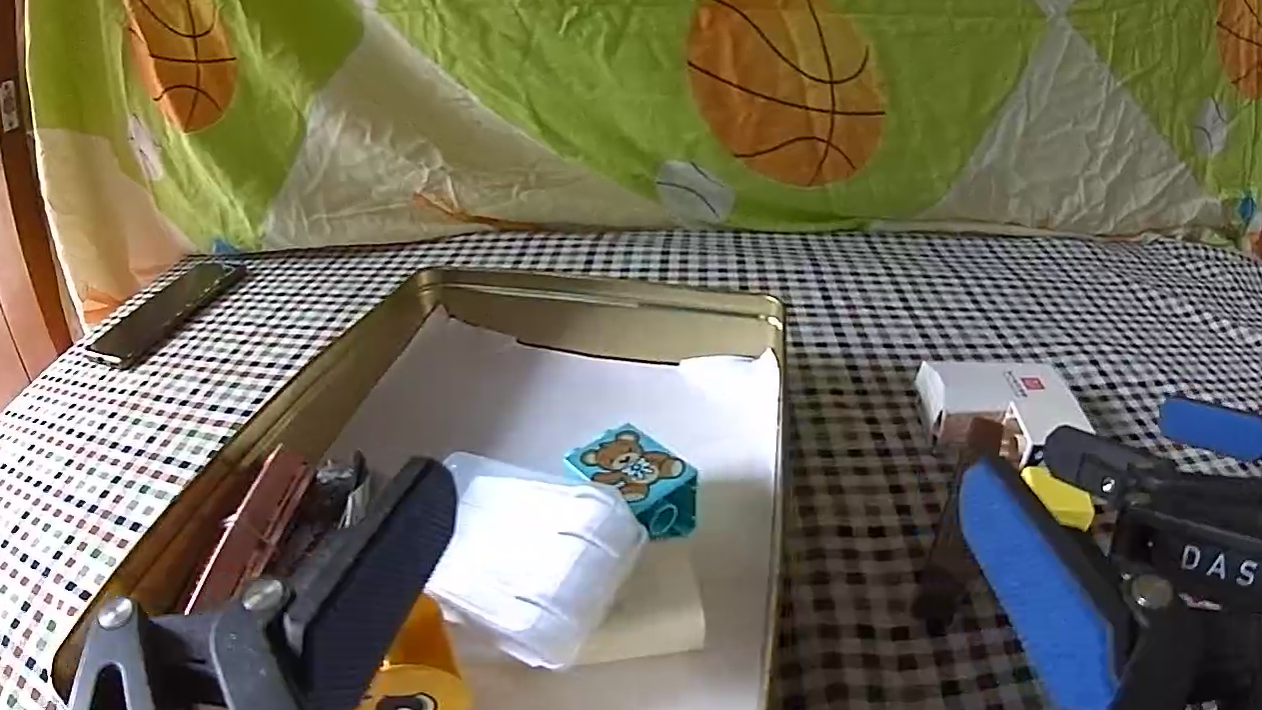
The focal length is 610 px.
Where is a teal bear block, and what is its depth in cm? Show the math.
Pixel: (633, 470)
Edges: (596, 439), (695, 523)
Apparent span = √((695 − 596)² + (523 − 439)²) = 130 px
Physical span ≈ 4.7 cm
Distance = focal length × physical span ÷ apparent span = 610 × 4.7 ÷ 130 = 22.1 cm
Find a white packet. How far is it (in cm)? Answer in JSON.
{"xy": [545, 554], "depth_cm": 15.3}
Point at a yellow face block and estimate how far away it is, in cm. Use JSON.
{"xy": [414, 690], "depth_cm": 11.6}
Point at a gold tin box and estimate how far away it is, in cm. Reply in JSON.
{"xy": [625, 306], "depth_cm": 30.6}
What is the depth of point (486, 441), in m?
0.251
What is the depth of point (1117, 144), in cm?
47.1
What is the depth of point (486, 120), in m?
0.430
